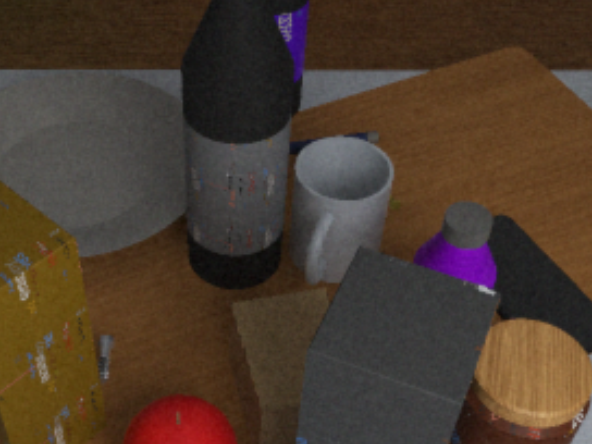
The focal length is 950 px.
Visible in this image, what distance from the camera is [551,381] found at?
565mm

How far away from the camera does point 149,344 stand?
2.311 ft

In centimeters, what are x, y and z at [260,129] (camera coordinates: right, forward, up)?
(-2.4, 63.8, 6.1)

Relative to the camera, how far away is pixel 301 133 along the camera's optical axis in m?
0.89

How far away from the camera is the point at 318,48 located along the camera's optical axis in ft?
7.46

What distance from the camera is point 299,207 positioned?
28.60 inches

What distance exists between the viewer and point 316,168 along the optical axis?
76.1 cm

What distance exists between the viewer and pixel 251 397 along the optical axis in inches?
24.37

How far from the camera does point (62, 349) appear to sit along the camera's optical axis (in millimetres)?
559

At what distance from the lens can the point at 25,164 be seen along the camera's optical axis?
83.0 centimetres

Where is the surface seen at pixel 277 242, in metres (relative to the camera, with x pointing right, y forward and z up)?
(-0.015, 0.740, -0.017)

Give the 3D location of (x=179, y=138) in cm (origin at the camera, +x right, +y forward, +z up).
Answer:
(-10.4, 85.0, 7.4)
